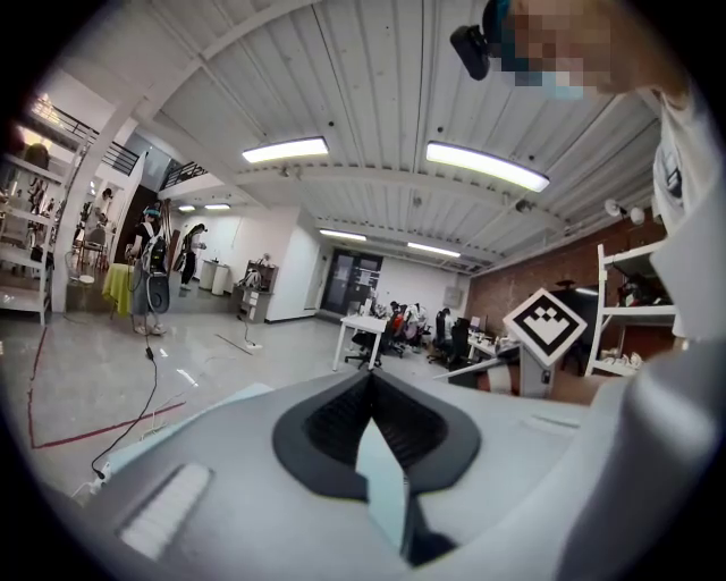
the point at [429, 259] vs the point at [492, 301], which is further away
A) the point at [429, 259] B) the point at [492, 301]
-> A
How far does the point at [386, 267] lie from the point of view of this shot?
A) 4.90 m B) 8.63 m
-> A
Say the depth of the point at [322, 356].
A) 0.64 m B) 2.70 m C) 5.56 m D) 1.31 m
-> B
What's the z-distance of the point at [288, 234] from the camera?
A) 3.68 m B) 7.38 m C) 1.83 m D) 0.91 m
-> A
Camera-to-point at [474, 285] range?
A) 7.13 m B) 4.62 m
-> B
